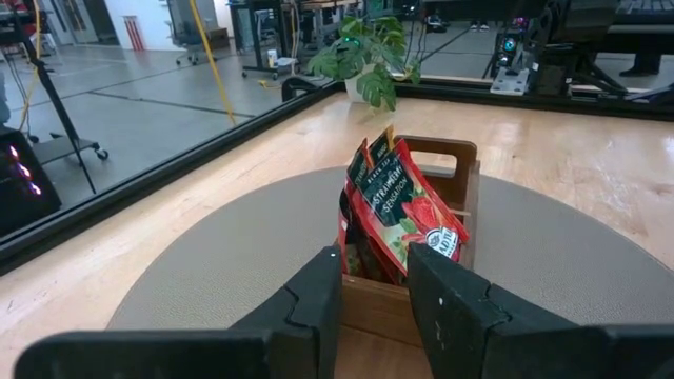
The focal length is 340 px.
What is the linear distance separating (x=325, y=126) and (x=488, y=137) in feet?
0.739

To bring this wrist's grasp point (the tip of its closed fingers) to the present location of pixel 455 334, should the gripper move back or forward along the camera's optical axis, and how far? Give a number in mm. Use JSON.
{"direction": "back", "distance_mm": 39}

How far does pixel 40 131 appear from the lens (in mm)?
2767

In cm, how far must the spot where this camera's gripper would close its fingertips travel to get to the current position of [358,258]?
6.0

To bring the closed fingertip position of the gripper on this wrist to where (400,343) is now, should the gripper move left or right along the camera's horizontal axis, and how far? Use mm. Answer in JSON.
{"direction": "right", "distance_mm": 24}

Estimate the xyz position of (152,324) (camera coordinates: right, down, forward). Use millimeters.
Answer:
(-120, 84, 216)

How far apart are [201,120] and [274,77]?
135.1cm

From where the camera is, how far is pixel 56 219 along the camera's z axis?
29.7cm

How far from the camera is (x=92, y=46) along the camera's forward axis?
5.309 metres

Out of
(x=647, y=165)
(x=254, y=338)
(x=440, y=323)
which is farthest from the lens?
(x=647, y=165)

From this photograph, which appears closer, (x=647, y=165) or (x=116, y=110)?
(x=647, y=165)

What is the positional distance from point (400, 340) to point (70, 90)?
490.9cm

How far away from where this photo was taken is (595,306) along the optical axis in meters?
0.210

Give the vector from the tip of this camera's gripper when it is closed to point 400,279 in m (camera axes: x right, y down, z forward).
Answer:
(0.020, 0.023, 0.057)

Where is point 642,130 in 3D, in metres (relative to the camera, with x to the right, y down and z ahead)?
(0.395, -0.082, 0.440)

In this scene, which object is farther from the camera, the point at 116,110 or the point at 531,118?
the point at 116,110

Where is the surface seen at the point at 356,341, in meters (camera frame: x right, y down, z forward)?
(0.010, 0.086, 0.196)

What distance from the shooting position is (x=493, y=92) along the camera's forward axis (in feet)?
1.806

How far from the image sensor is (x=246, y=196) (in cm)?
34.8

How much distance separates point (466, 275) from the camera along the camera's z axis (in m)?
0.079

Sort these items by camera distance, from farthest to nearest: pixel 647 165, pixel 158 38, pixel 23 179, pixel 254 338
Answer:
pixel 158 38 > pixel 23 179 > pixel 647 165 > pixel 254 338

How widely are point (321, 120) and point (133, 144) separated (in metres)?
2.563

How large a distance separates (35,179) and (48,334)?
2194 mm

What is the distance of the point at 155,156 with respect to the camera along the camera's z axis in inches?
93.78

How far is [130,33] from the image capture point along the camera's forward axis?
522.9cm

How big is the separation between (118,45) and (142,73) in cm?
166.8

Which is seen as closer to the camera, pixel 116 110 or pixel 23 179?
pixel 23 179
